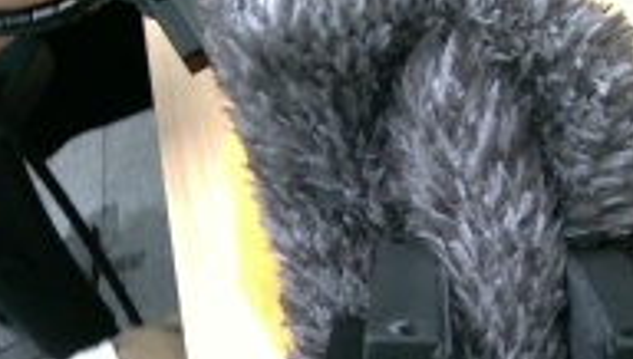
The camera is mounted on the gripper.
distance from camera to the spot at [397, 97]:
89 millimeters
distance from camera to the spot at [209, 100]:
399 millimeters
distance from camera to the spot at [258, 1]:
88 millimeters
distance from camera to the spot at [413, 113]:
87 millimeters
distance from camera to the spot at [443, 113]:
85 millimeters
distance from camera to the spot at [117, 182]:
1776 millimeters
